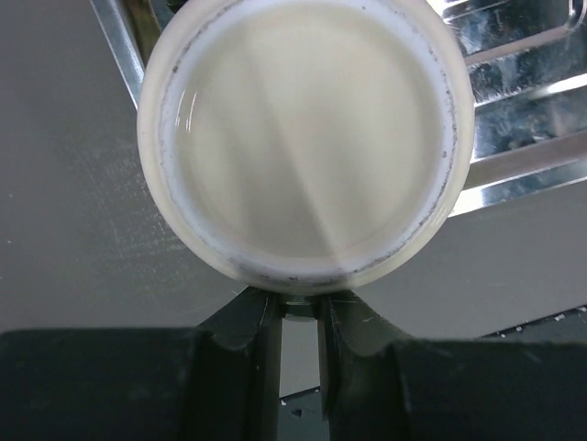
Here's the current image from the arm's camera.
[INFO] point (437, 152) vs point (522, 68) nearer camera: point (437, 152)
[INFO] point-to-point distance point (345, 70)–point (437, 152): 2.9 cm
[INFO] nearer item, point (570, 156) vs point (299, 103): point (299, 103)
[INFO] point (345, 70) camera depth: 7.9 cm
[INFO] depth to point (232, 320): 8.5 cm
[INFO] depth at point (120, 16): 14.4 cm
